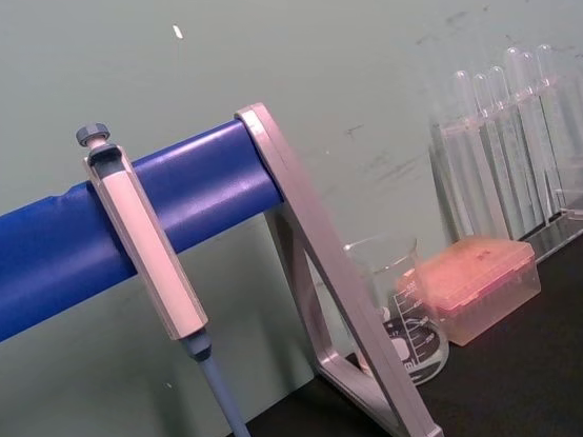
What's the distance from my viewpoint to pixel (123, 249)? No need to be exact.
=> 26 centimeters.
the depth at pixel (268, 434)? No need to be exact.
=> 40 centimeters.
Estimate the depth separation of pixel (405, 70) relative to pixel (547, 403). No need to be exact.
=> 21 centimeters.
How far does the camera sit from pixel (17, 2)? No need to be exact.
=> 37 centimeters.
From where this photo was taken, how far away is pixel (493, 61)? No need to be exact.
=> 55 centimeters.
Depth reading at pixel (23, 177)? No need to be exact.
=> 37 centimeters.
